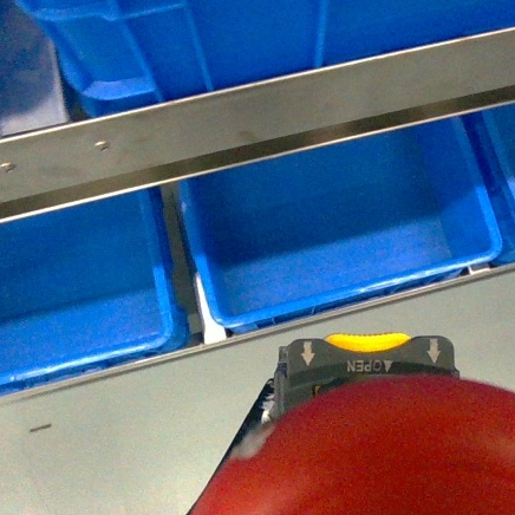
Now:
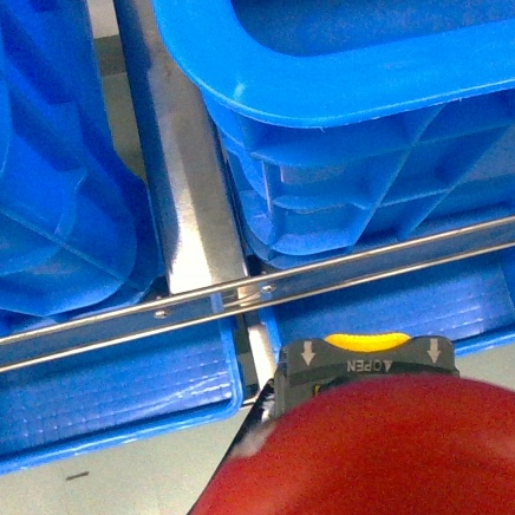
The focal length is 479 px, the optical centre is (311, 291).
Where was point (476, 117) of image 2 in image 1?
out of view
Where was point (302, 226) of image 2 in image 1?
[104, 68]
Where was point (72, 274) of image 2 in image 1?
out of view
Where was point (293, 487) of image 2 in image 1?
on the gripper
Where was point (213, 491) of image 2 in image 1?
on the gripper
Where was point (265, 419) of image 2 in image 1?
on the gripper
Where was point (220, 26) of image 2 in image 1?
out of view
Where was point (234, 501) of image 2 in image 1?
on the gripper
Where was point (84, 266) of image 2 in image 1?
out of view
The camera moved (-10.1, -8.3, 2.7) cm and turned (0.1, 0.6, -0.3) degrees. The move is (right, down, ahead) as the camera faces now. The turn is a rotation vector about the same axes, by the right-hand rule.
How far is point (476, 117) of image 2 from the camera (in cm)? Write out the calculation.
Match in image 1: out of view, so can't triangulate
Depth by eye ≈ 12.5 cm
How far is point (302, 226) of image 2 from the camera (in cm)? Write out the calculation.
Match in image 1: (104, 68)
Lens distortion: small
With the camera's turn undone = (104, 68) rotated by (-0.1, -0.6, 0.3) degrees = (99, 67)
Parallax in x = 99 - 302 = -203 px
Pixels from centre = 99 - 311 = -212 px
Depth = (focal length · move right - pixels from centre · move ahead) / parallax = (479 · (-10.1) - (-212) · 2.7) / (-203) = (-4837.9 - (-572.4)) / (-203) = -4265.5 / (-203) = 21.0 cm
